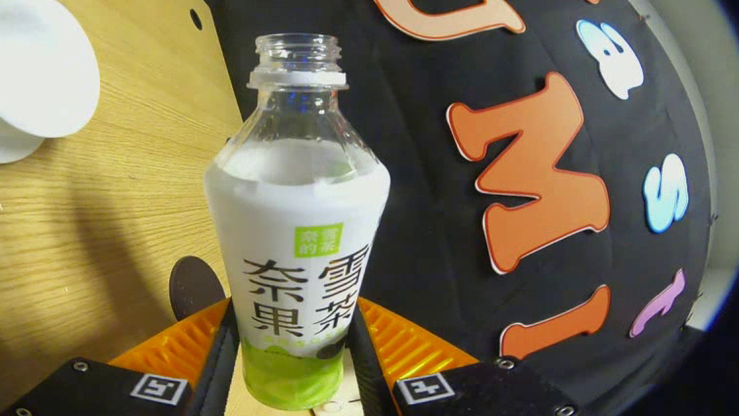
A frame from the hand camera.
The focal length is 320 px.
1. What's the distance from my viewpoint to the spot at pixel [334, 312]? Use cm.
roughly 10.6 centimeters
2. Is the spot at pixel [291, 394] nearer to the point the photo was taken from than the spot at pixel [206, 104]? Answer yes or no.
yes
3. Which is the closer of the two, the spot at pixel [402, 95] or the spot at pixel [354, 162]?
the spot at pixel [354, 162]
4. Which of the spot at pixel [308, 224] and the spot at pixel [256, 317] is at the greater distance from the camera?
the spot at pixel [256, 317]
